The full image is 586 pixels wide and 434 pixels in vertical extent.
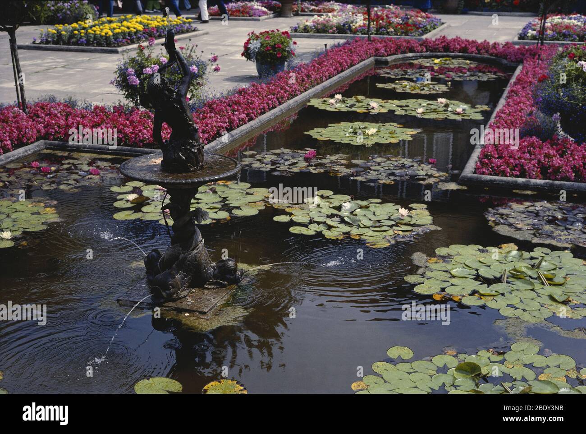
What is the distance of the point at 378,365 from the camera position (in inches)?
187

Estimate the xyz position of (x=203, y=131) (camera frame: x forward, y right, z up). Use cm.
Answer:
(1002, -139, 132)

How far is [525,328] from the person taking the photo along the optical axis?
17.2ft

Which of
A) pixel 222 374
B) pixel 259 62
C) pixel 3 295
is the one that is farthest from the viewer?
pixel 259 62

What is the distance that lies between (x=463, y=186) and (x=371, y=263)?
9.38 ft

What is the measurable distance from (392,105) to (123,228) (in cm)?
756

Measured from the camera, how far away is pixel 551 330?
5199mm

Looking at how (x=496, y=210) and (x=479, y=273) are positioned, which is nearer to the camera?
(x=479, y=273)

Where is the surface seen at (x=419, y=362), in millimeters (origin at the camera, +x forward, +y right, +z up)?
(4746, 935, -1071)

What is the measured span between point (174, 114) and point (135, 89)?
569 centimetres

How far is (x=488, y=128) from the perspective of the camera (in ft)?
34.4

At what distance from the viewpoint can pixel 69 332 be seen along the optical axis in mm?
5191

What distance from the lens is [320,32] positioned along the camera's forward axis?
23031 mm

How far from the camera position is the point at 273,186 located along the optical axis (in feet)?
27.8

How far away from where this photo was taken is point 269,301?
5723 mm

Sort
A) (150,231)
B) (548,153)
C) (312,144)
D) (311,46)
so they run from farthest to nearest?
1. (311,46)
2. (312,144)
3. (548,153)
4. (150,231)

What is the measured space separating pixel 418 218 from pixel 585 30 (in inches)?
658

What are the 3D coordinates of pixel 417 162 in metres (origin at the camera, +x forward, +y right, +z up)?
(9.55, 1.84, 0.81)

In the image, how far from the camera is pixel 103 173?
895 centimetres

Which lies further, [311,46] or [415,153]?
[311,46]

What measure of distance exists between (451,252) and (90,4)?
20.8m

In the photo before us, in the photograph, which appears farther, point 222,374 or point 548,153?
point 548,153

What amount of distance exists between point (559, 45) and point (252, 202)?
50.2 feet
